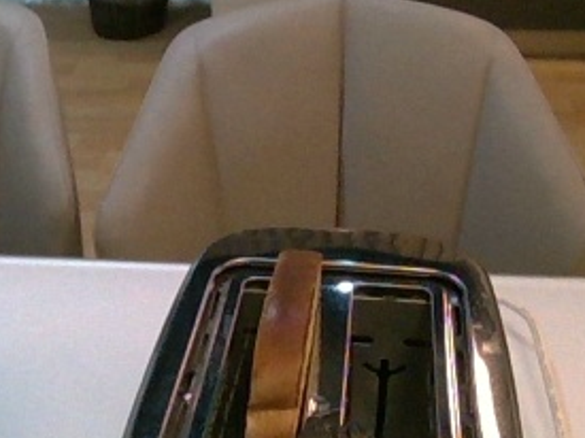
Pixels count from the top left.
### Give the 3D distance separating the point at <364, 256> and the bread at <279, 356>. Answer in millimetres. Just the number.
119

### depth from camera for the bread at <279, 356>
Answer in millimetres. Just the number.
325

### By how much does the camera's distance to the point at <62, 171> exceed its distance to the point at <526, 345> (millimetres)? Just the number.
205

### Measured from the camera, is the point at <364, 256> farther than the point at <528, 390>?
Nope.

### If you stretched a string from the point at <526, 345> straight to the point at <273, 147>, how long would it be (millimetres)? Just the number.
351

